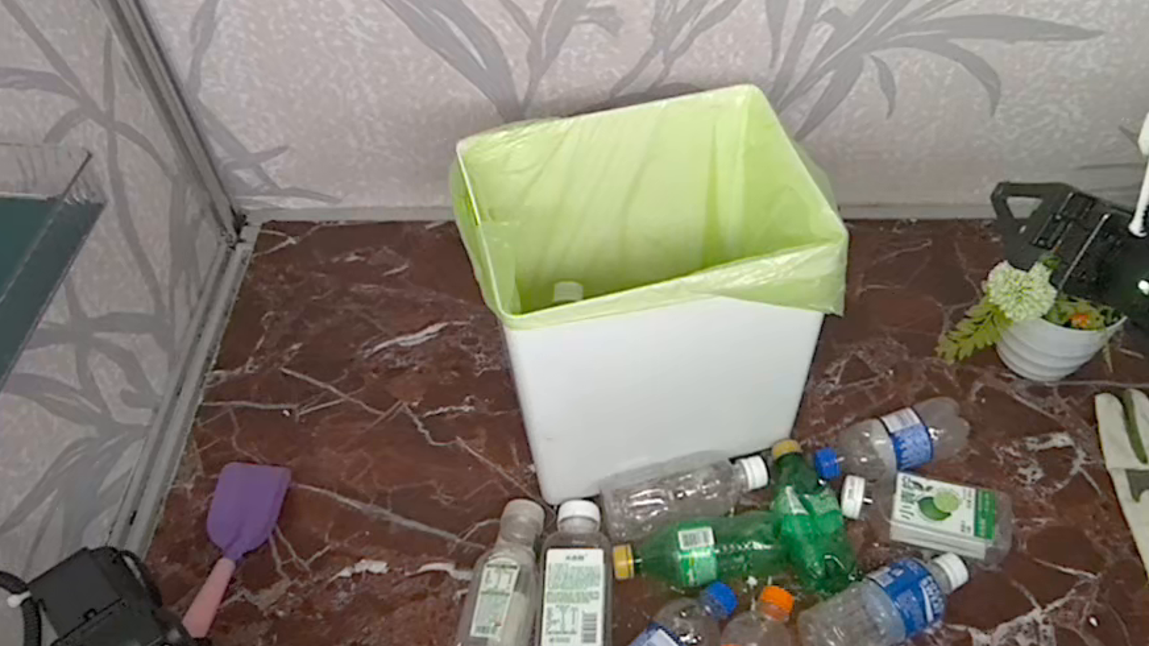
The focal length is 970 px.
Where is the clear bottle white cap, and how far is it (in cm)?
(655, 495), 93.3 cm
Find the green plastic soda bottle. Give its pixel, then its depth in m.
(695, 551), 0.888 m
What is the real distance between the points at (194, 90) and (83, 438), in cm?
41.2
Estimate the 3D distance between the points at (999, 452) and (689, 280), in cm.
46.5
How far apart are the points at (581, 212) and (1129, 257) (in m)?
0.501
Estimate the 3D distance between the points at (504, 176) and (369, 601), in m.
0.422
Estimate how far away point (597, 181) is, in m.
0.942
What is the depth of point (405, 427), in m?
1.044
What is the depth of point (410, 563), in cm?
94.2
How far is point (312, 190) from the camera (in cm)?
125.6
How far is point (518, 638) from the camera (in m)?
0.866
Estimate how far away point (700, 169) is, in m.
0.955
